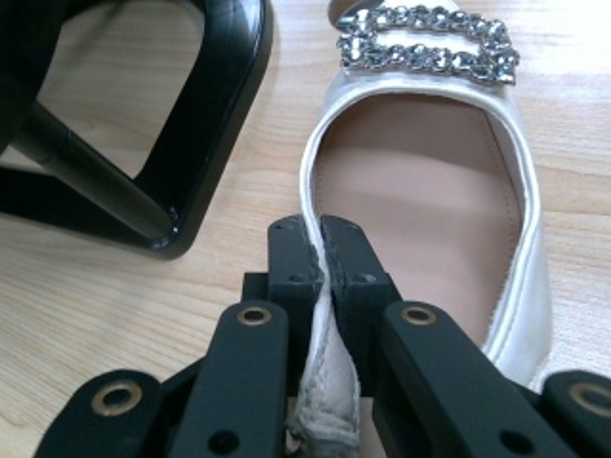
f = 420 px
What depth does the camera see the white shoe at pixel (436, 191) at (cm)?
Approximately 16.3 cm.
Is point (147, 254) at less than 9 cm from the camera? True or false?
false
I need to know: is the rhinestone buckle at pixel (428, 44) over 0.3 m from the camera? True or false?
false
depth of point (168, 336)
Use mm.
The camera is 175 mm from point (168, 336).
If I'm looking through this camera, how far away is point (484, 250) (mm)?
It's roughly 147 mm from the lens.
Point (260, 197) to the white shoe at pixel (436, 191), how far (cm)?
Best guess: 7.7 cm.
